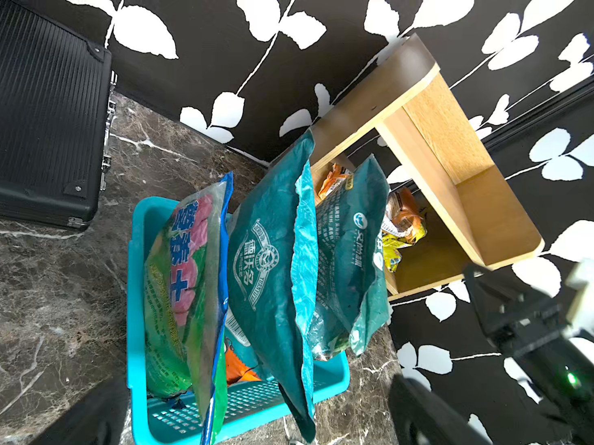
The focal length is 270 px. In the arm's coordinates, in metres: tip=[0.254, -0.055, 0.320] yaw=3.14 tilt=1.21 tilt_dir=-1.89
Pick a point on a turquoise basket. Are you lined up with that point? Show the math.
Turquoise basket: pixel (165, 429)
Where the gripper would land, going straight down: (76, 427)
Gap right in the image ≈ 0.065 m
Gap up in the image ≈ -0.002 m
Image right, in the arm's axes = (cos(yaw), sin(yaw)) = (cos(3.14), sin(3.14)) = (-1.000, 0.002)
Image up, in the arm's axes = (-sin(yaw), cos(yaw)) = (-0.002, -1.000)
Move = gap right · image right + gap up · image up = 0.065 · (-1.000, 0.002) + (-0.002) · (-0.002, -1.000) = (-0.065, 0.002) m
New position = tip + move = (0.254, -0.055) + (-0.065, 0.002) = (0.189, -0.053) m
Length of the move = √((-0.065)² + 0.002²) = 0.065 m
Lined up (within 0.02 m)? 0.065 ≥ 0.02, so no
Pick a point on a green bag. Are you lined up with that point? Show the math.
Green bag: pixel (273, 249)
Where the gripper would land, going straight down: (76, 427)
Gap right in the image ≈ 0.039 m
Gap up in the image ≈ 0.088 m
Image right, in the arm's axes = (cos(yaw), sin(yaw)) = (cos(3.14), sin(3.14)) = (-1.000, 0.002)
Image up, in the arm's axes = (-sin(yaw), cos(yaw)) = (-0.002, -1.000)
Move = gap right · image right + gap up · image up = 0.039 · (-1.000, 0.002) + 0.088 · (-0.002, -1.000) = (-0.039, -0.088) m
New position = tip + move = (0.254, -0.055) + (-0.039, -0.088) = (0.215, -0.143) m
Length of the move = √((-0.039)² + (-0.088)²) = 0.096 m
Lined up (within 0.02 m)? 0.096 ≥ 0.02, so no
